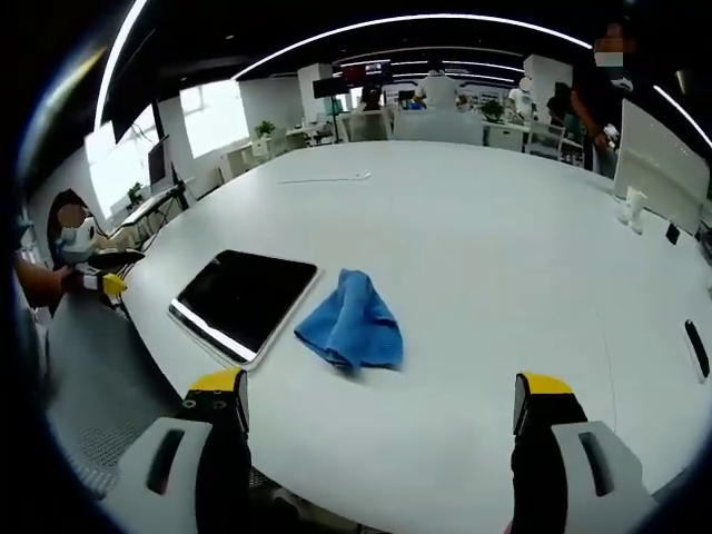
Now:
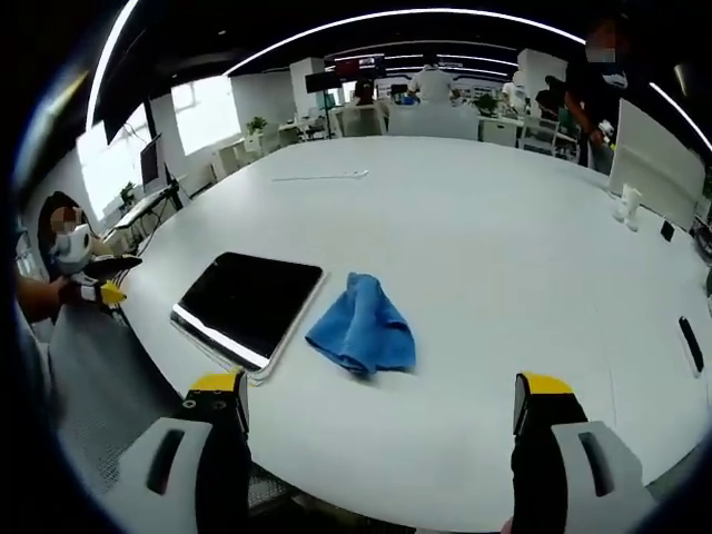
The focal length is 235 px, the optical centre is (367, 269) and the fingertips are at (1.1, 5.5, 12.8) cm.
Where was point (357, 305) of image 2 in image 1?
[345, 300]
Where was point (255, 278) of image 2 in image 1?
[252, 275]
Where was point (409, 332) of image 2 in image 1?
[398, 329]
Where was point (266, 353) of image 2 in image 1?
[255, 347]
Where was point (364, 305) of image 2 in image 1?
[352, 301]
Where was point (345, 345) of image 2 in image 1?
[330, 339]
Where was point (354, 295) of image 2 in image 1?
[343, 291]
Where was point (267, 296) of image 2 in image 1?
[261, 292]
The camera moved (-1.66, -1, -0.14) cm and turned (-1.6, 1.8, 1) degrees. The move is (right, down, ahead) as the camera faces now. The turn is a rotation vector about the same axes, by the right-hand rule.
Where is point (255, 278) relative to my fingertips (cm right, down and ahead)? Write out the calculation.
Match in image 1: (252, 275)
Lens distortion: too large to triangulate
Depth ≈ 29.8 cm
Right of the camera ≈ -15.5 cm
Down from the camera ≈ 1.2 cm
Offset = (right, down, depth) − fingertips = (-15.5, 1.2, 29.8) − (1.1, 5.5, 12.8) = (-16.6, -4.3, 17.0) cm
Would closing now pinch that exact spot? no
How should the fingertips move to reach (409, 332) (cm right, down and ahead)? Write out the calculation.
Match in image 1: (398, 329)
Lens distortion: small
With the camera's turn undone = (398, 329) rotated by (1.6, -1.8, -1) degrees = (391, 321)
Shift in x = 391 − 409 = -18 px
Pixels from centre = 391 − 367 = 24 px
Depth = (focal length × move right − pixels from centre × move ahead) ÷ shift = (235 × (-1.66) − 24 × (-0.14)) ÷ (-18) = (-390.1 − (-3.36)) ÷ (-18) = -386.74 ÷ (-18) = 21.5 cm
Right of the camera ≈ 4.0 cm
Down from the camera ≈ 5.9 cm
Offset = (right, down, depth) − fingertips = (4.0, 5.9, 21.5) − (1.1, 5.5, 12.8) = (2.9, 0.4, 8.7) cm
Would closing now pinch that exact spot? no
